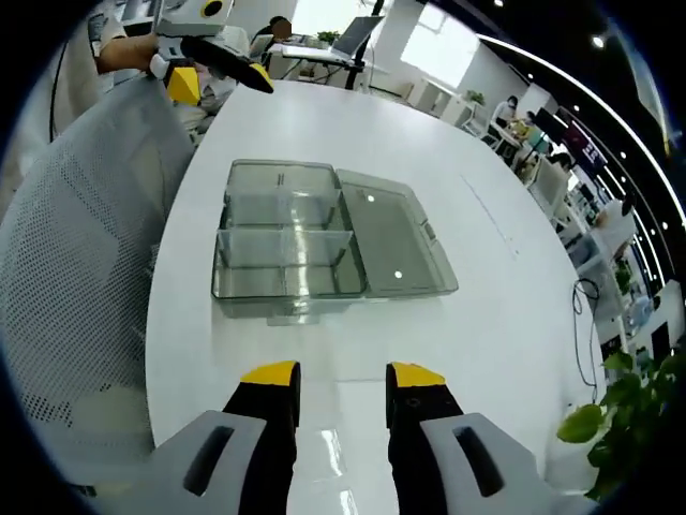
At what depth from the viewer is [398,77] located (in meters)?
3.36

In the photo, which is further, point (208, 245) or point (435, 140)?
point (435, 140)

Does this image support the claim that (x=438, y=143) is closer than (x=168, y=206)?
No

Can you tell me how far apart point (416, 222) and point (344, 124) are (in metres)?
0.31

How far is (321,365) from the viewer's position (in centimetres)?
17.2

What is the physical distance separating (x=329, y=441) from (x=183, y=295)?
175 millimetres

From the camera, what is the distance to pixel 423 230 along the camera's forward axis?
26.1 cm

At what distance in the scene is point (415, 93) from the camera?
3.39 metres

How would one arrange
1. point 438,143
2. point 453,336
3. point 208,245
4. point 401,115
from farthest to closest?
point 401,115
point 438,143
point 453,336
point 208,245

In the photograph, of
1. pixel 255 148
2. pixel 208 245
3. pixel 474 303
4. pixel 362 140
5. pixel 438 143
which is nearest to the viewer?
pixel 208 245

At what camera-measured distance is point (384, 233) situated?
0.24 meters

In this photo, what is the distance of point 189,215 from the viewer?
20.8 cm

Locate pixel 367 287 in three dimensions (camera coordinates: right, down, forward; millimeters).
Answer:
(18, 19, 172)

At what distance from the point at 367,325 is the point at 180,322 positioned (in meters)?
0.17

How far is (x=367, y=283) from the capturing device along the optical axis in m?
0.17

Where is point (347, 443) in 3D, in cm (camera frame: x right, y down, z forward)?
(0.3, 14.6, 13.9)

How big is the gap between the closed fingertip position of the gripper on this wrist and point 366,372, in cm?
6.5

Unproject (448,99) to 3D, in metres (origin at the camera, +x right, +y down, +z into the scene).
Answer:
(1.988, -3.081, 3.140)

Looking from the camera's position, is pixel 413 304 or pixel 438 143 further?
pixel 438 143

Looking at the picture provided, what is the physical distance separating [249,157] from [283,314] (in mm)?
239

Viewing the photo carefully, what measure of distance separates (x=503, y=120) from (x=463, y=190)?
436.2 centimetres

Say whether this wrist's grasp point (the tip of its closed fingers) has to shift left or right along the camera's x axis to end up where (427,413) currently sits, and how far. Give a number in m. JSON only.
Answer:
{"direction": "right", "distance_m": 0.024}

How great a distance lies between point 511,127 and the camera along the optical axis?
257.7 centimetres

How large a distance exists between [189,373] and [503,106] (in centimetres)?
501.1

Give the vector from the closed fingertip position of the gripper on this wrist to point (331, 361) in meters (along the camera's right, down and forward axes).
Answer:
(-0.014, 0.021, 0.051)

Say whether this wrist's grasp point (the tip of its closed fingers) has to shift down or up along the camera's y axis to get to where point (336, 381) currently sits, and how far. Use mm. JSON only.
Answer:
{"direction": "down", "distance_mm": 37}

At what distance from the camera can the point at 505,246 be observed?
1.206ft
